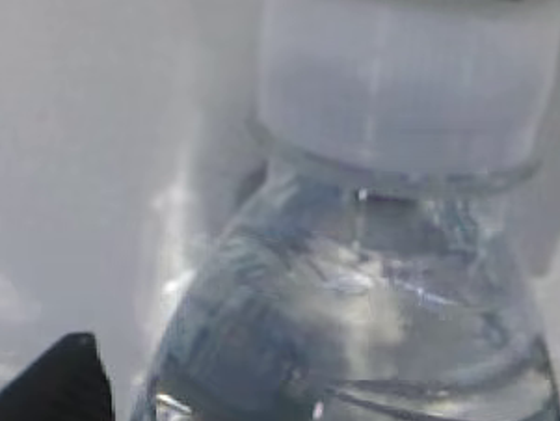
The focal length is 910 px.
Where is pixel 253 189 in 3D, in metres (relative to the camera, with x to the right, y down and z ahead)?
(-0.004, -0.003, 0.138)

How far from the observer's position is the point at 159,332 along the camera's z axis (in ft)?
0.491

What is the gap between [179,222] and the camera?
0.141 m

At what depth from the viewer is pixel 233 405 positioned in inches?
4.31

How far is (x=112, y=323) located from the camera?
0.490ft

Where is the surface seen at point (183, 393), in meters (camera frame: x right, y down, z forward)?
(-0.012, 0.022, 0.114)

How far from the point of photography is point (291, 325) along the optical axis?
0.368ft

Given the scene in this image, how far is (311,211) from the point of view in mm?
119

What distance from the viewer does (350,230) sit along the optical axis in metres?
0.117

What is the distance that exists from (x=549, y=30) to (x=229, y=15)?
44mm

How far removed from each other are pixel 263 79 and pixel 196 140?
15mm

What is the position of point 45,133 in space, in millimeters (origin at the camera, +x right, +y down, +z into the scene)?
(-34, -11, 136)

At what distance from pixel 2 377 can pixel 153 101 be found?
0.055 m

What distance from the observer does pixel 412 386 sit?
4.37 inches

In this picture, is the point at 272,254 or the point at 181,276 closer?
the point at 272,254

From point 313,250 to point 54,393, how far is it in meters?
0.036

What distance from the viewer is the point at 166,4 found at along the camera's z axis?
126mm

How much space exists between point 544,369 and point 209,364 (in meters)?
0.054
